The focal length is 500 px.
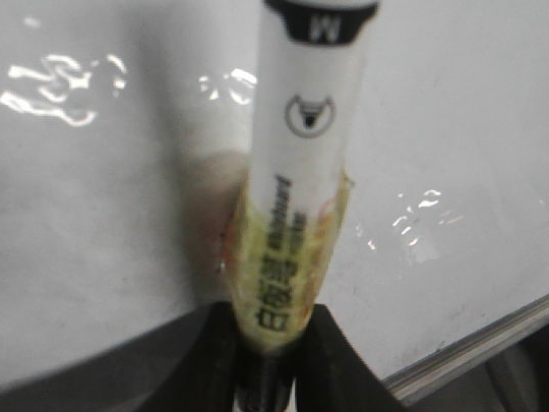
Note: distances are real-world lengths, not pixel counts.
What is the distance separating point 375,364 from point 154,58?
137mm

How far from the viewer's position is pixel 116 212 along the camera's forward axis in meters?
0.101

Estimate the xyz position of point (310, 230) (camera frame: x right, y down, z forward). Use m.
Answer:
(0.005, 0.004, 0.076)

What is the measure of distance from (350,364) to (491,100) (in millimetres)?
109

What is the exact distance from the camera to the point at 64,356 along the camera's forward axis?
0.106 meters

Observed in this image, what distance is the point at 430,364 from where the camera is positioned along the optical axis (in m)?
0.211

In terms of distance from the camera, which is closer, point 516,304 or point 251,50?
point 251,50

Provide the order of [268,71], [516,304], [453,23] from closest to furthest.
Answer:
[268,71]
[453,23]
[516,304]

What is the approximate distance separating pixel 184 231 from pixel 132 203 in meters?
0.014

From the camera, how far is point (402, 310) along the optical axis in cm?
17.7

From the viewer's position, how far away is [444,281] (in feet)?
0.613

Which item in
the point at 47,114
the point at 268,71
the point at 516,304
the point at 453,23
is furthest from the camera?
the point at 516,304

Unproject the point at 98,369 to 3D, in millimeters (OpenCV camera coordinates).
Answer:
(-39, 36, 112)

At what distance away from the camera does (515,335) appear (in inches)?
10.11

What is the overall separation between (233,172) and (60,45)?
4.4 cm

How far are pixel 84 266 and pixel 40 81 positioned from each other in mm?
37

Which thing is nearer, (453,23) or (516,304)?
(453,23)

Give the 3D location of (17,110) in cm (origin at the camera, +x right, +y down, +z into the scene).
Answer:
(-4.2, -1.6, 8.3)

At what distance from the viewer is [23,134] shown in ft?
0.278

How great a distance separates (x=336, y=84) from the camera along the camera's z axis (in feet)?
0.206

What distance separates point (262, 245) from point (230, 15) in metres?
0.047

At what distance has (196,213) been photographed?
4.35 inches
